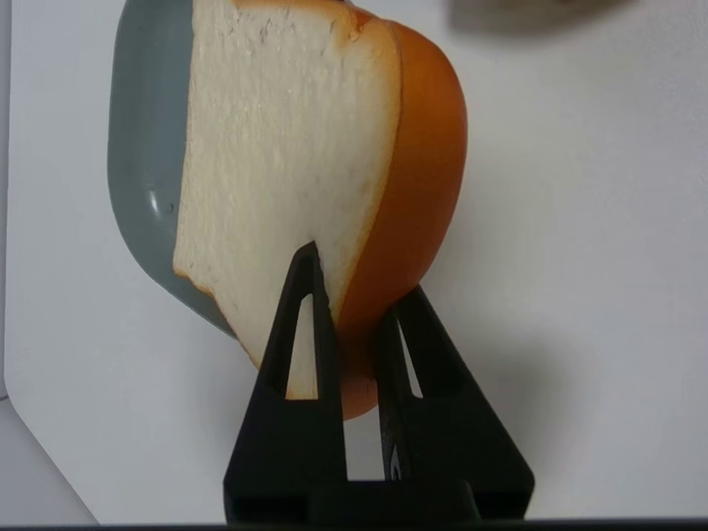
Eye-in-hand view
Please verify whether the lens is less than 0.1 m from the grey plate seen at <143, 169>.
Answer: No
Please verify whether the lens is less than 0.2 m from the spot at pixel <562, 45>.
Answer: Yes
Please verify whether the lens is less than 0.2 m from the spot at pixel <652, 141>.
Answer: Yes
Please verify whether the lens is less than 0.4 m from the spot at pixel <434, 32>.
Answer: Yes
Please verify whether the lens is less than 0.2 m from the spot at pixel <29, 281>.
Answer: No
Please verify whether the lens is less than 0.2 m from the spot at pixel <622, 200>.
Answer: Yes
